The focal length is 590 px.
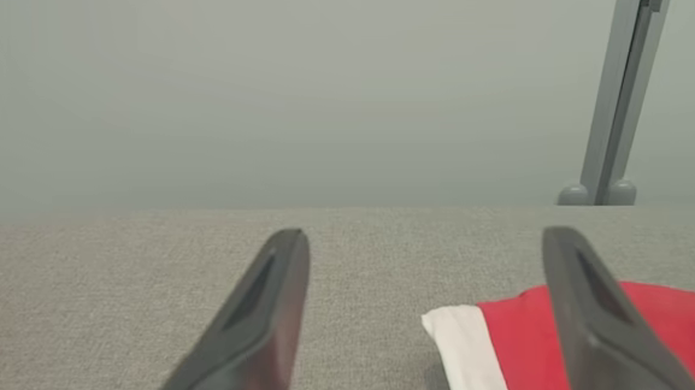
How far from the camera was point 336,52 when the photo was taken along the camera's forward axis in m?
0.69

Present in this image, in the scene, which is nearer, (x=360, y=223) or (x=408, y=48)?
(x=360, y=223)

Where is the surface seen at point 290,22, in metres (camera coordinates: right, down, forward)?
(-0.060, -0.191, 0.676)

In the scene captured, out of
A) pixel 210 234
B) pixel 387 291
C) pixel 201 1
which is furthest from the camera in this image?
pixel 201 1

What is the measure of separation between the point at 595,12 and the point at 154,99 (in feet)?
1.70

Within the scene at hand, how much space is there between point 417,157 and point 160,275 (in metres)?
0.42

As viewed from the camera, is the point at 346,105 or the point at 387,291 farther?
the point at 346,105

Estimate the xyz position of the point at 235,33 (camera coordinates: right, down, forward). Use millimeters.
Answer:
(-120, -179, 683)

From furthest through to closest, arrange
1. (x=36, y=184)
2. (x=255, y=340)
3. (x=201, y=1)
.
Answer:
(x=36, y=184) → (x=201, y=1) → (x=255, y=340)

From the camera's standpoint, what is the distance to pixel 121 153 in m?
0.76

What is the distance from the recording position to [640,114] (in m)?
0.73

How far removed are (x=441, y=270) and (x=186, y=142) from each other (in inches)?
17.95

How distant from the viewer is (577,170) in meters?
0.76

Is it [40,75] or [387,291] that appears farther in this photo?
[40,75]

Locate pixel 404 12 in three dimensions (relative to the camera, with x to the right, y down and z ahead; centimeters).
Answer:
(6.5, -20.5, 66.6)

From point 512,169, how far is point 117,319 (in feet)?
1.77

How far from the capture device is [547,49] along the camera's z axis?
0.68 m

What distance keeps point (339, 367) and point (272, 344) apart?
0.765ft

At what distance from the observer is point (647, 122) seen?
0.73 meters

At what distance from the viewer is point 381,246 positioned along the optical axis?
41.6 centimetres

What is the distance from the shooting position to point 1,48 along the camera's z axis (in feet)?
2.28

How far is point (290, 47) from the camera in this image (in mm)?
689

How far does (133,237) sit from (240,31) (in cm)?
32.0
